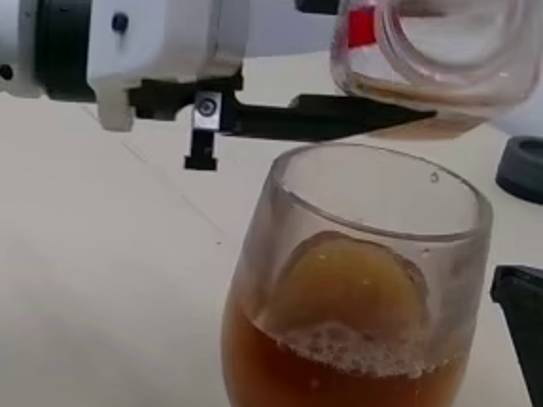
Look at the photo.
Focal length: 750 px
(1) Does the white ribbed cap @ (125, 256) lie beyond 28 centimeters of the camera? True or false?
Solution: No white ribbed cap in view, so I can't say.
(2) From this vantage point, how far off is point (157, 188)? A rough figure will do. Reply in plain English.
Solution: The camera depth at point (157, 188) is 55 centimeters.
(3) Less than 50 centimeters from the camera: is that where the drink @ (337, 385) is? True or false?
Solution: True.
